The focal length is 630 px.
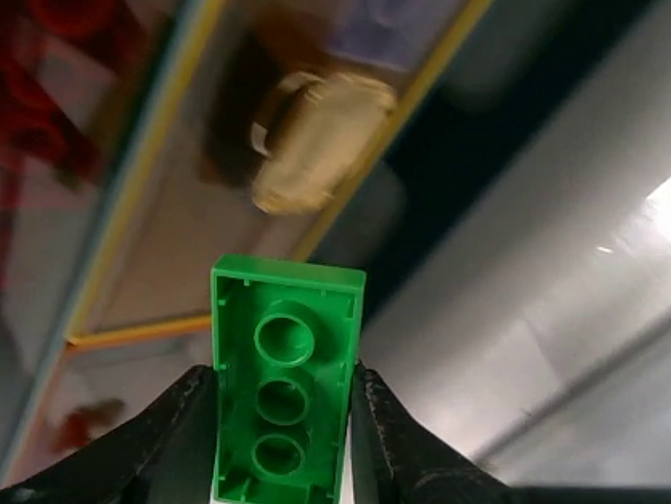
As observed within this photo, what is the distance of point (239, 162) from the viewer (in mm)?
159

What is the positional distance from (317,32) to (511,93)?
0.414 ft

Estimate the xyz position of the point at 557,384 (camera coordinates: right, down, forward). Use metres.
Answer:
(0.084, 0.050, 0.236)

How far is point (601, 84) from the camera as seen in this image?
0.732ft

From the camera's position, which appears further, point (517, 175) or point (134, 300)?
point (517, 175)

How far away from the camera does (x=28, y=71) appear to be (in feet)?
0.365

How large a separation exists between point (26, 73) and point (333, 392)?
90 mm

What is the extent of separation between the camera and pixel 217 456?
5.73 inches

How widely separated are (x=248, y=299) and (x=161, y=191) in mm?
36

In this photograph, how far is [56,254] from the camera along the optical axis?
14.8cm

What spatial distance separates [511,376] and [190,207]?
0.497 feet

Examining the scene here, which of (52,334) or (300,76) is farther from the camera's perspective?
(52,334)

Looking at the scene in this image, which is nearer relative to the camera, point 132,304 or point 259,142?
point 259,142

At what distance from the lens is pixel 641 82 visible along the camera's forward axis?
0.214 metres

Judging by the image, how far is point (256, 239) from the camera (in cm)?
18.9

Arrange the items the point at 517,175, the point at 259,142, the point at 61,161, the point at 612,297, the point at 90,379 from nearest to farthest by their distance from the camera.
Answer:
the point at 61,161 → the point at 259,142 → the point at 90,379 → the point at 612,297 → the point at 517,175

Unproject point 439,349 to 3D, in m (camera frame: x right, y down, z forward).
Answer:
(0.045, 0.042, 0.273)

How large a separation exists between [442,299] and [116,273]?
0.150 meters

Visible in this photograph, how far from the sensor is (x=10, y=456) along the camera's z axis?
0.685 feet

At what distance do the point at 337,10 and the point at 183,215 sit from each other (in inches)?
2.44

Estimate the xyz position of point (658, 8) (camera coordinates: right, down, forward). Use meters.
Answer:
(0.102, -0.076, 0.210)

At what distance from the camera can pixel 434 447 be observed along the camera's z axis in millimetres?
94

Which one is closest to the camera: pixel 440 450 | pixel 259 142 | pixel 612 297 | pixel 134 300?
pixel 440 450
